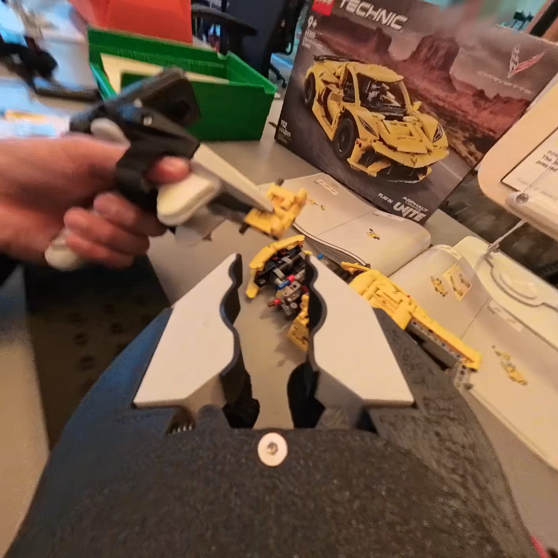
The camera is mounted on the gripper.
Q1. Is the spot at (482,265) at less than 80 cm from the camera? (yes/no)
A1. yes

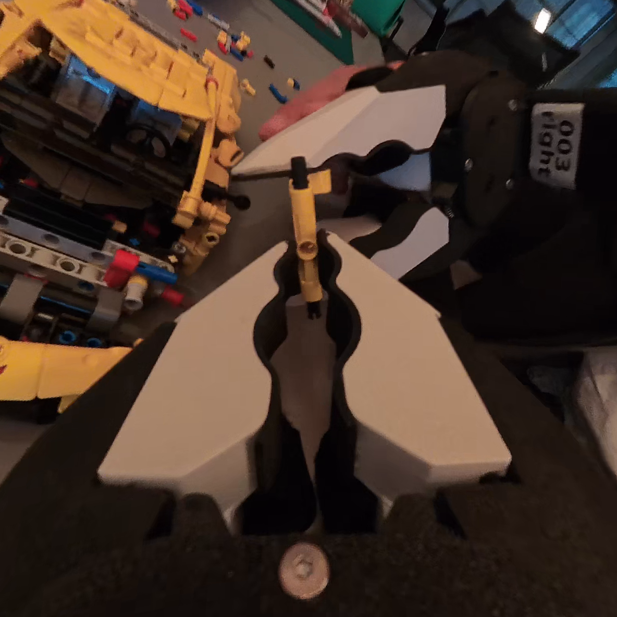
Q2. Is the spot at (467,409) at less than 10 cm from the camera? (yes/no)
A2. yes

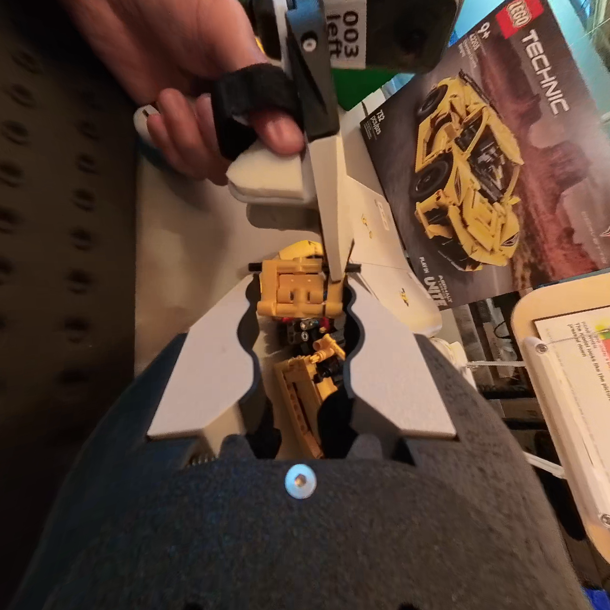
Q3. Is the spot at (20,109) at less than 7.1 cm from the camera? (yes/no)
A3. no

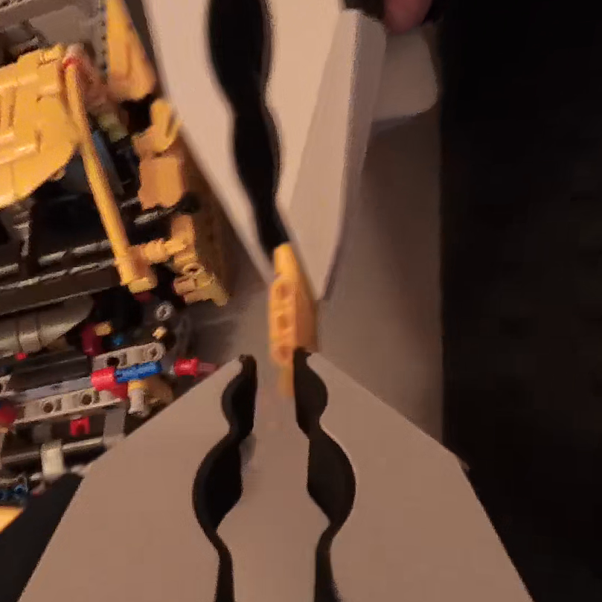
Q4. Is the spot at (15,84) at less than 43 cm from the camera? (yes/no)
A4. yes

